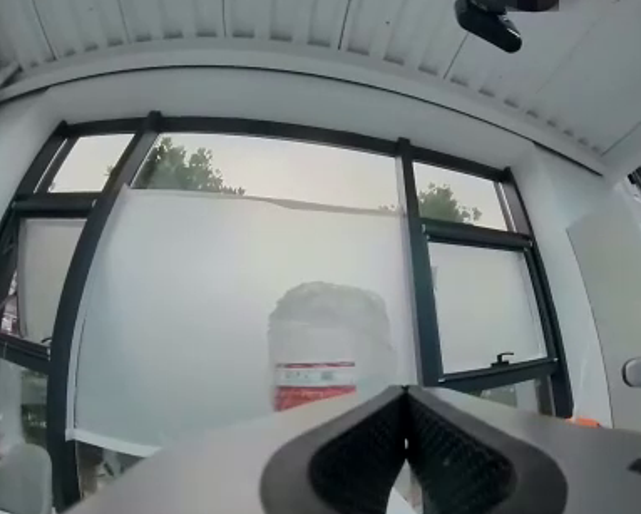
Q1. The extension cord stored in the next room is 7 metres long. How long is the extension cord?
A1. 7 metres

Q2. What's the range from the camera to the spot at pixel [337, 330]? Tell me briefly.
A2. Maybe 47 centimetres.

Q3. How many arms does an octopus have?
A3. An octopus has eight arms.

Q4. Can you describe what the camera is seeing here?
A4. The view looks up at a wall of dark-framed windows, mostly covered by pale sheets or blinds, with treetops and a pale sky showing above them. A clear plastic-looking bag or wrapping with a red and white label stands in front of the windows. The gripper fills the bottom of the view, and there is a white ribbed ceiling overhead.

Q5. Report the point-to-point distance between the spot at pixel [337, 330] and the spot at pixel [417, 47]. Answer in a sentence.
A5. My estimate is 169 centimetres.

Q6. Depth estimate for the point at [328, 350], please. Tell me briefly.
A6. Around 46 centimetres.

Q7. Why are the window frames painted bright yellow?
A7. The window frames aren't yellow; they are dark grey or black.

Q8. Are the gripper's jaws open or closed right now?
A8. The tips of the jaws are together, so the gripper looks closed.

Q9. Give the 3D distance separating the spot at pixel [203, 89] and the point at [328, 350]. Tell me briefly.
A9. About 169 centimetres apart.

